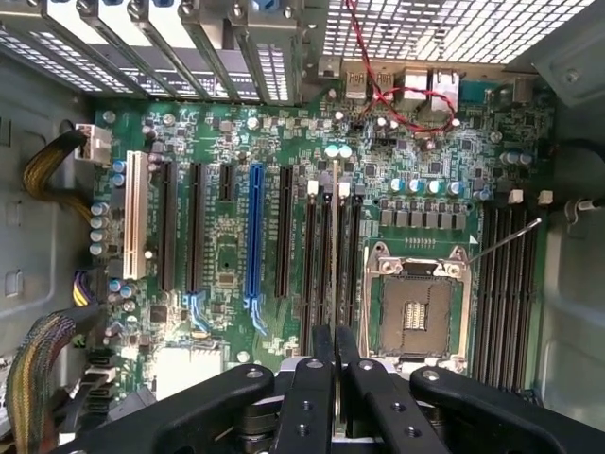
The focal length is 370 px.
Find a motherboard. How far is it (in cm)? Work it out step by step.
Location: (222, 236)
Opposite edges: (91, 252), (483, 231)
Size in pixels = √((483 − 91)² + (252 − 231)²) = 393 px
True size ≈ 27.0 cm
Distance = focal length × true size ÷ size in pixels = 370 × 27.0 ÷ 393 = 25.4 cm
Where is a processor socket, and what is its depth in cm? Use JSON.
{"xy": [416, 317], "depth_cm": 26.1}
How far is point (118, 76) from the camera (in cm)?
21.2
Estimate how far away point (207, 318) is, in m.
0.26
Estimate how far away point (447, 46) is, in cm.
19.8
